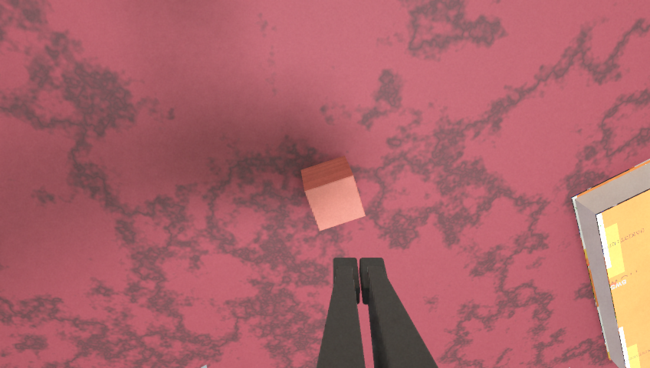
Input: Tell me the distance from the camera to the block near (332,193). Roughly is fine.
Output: about 21 cm
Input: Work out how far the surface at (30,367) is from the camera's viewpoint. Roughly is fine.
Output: about 27 cm
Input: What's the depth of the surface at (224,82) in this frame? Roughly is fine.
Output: about 20 cm
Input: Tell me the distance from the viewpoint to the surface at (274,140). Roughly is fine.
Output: about 22 cm
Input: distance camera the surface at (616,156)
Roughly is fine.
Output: about 25 cm
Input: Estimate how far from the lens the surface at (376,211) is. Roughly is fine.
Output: about 25 cm
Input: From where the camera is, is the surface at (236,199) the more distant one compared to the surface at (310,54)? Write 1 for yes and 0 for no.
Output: 1
